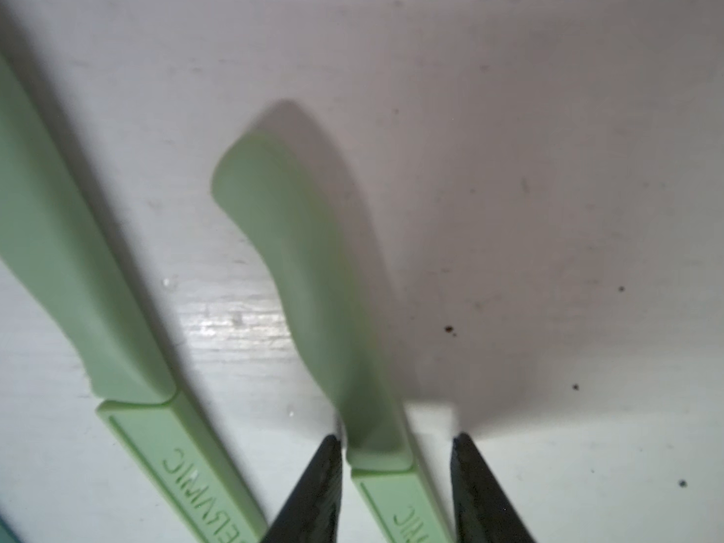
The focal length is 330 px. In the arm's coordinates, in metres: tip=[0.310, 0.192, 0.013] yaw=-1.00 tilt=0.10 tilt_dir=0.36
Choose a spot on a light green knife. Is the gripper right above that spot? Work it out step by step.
Light green knife: at (45, 215)
Going straight down, the gripper lands at: (393, 451)
Error right in the image ≈ -0.067 m
Error up in the image ≈ 0.067 m
Image right, in the arm's axes = (cos(yaw), sin(yaw)) = (cos(-1.00), sin(-1.00)) = (0.540, -0.841)
Image up, in the arm's axes = (-sin(yaw), cos(yaw)) = (0.841, 0.540)
Move = error right × image right + error up × image up = -0.067 × (0.540, -0.841) + 0.067 × (0.841, 0.540) = (0.020, 0.093) m
Goal = tip + move = (0.310, 0.192) + (0.020, 0.093) = (0.330, 0.285) m
Length of the move = √(0.020² + 0.093²) = 0.095 m
Lined up (within 0.02 m)? 0.095 ≥ 0.02, so no
